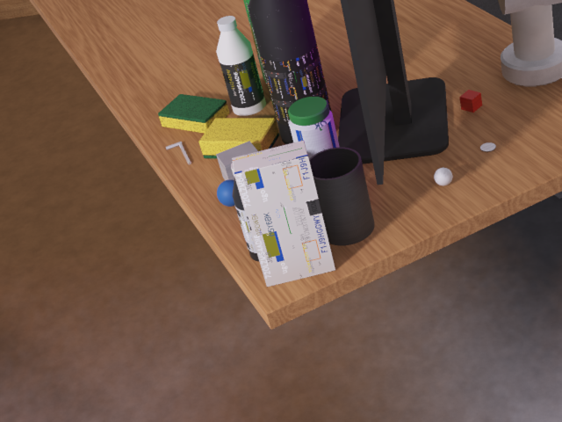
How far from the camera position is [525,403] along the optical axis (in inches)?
92.98

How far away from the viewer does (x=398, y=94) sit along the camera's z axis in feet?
5.294

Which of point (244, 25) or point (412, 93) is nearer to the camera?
point (412, 93)

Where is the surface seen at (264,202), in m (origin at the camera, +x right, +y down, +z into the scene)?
(-0.020, -0.010, 1.335)

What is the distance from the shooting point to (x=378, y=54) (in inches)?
60.40

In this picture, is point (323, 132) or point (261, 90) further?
point (261, 90)

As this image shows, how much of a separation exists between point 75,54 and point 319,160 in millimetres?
875

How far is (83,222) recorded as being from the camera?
3347 millimetres

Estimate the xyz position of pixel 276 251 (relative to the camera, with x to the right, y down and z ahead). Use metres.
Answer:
(-0.006, 0.053, 1.379)

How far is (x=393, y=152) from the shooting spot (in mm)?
1587

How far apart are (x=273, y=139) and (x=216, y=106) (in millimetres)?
144

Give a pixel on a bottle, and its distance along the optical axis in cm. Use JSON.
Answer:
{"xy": [239, 69], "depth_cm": 174.3}

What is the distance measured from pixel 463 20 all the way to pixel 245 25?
43.7cm

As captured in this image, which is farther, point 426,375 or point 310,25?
point 426,375

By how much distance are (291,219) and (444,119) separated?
0.396m

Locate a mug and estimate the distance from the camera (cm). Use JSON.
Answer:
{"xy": [342, 195], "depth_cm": 139.9}

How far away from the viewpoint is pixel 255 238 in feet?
4.476

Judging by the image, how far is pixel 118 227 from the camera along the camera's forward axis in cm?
328.5

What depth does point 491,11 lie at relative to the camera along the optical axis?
2837mm
